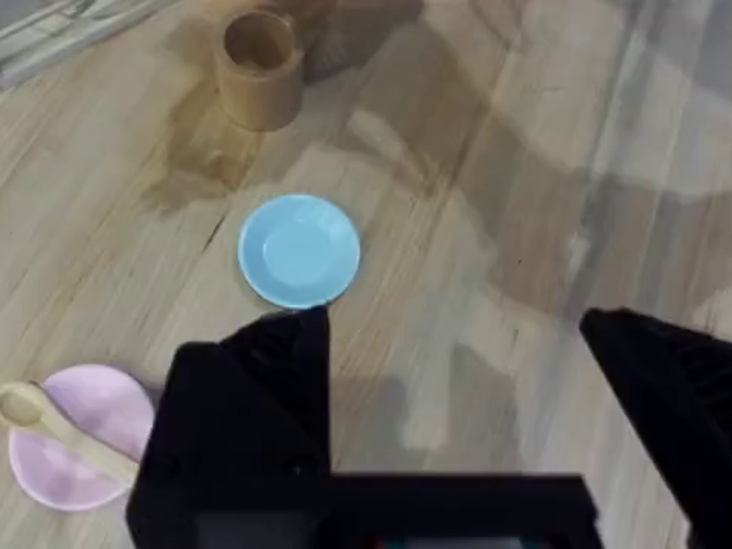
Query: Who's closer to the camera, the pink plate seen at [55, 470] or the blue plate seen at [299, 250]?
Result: The pink plate.
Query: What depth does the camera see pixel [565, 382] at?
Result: 37.3cm.
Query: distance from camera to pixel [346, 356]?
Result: 35.4cm.
